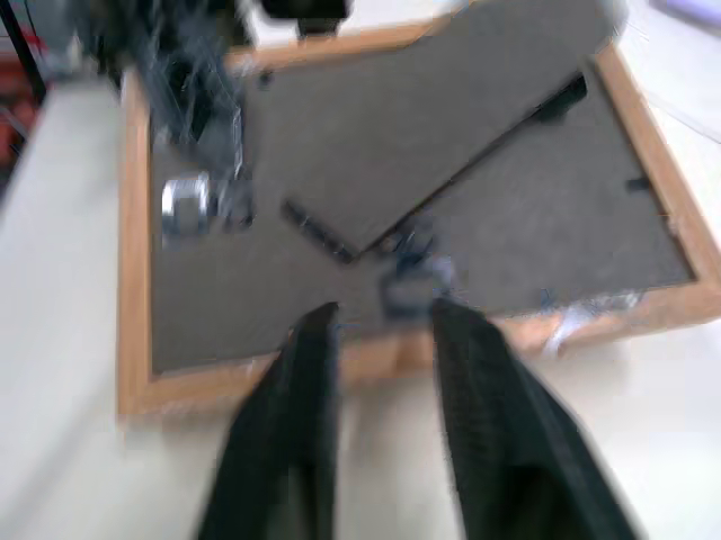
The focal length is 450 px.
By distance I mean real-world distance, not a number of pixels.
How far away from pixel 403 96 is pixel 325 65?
0.111 feet

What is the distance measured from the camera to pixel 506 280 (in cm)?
13.6

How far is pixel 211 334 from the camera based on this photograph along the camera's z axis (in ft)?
0.43

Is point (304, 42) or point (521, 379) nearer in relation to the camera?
point (521, 379)

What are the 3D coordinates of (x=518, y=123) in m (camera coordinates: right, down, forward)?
(0.056, -0.050, 0.150)

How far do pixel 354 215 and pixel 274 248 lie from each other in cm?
2.7

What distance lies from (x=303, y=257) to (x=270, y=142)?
0.04 meters

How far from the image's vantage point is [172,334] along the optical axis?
0.430 feet

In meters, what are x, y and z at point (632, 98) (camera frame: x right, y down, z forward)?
(0.101, -0.063, 0.161)

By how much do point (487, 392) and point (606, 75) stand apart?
0.15 meters

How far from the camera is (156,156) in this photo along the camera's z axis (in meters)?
0.15

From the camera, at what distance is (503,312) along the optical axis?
13.3 centimetres

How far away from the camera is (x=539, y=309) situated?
0.13 m

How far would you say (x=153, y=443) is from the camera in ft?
0.51

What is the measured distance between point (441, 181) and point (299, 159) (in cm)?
4.8

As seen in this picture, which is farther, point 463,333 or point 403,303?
point 403,303

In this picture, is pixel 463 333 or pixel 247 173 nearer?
pixel 463 333

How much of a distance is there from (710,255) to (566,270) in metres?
0.05

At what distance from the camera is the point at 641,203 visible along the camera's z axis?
0.15 metres

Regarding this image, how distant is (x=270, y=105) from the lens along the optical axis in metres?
0.16

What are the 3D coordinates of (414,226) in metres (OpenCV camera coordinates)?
(0.019, -0.014, 0.142)
